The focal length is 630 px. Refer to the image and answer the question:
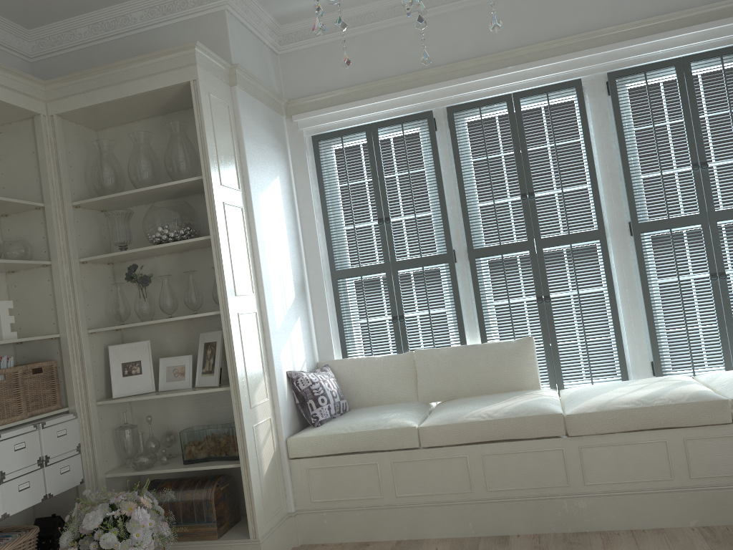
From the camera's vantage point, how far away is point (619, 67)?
3990 mm

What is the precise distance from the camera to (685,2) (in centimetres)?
389

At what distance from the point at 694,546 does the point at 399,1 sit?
362 centimetres

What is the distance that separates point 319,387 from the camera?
12.8 ft

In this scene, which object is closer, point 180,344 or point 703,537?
point 703,537

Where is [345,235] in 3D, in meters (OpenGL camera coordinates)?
(-0.15, 0.28, -4.40)

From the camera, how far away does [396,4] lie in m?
4.30

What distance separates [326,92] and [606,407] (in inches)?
107

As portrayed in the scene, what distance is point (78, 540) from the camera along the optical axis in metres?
3.00

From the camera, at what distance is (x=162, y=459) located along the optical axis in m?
3.58

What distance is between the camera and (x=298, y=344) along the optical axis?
13.5 ft

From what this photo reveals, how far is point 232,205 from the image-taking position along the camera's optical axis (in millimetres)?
3543

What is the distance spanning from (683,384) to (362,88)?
107 inches

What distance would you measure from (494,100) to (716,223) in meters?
1.55

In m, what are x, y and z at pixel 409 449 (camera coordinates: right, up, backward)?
(0.24, -0.97, -3.53)

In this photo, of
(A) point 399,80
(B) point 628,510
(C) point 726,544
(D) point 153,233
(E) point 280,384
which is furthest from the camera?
(A) point 399,80

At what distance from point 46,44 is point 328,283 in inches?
93.9

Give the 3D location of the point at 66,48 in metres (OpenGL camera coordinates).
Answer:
(-1.91, 1.44, -4.03)

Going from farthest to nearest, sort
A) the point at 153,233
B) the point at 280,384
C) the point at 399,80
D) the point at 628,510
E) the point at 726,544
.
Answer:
the point at 399,80 → the point at 280,384 → the point at 153,233 → the point at 628,510 → the point at 726,544

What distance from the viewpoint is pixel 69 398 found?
11.5ft

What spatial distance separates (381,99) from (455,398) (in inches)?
81.0

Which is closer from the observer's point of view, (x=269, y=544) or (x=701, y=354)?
(x=269, y=544)

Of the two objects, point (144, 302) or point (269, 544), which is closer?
point (269, 544)
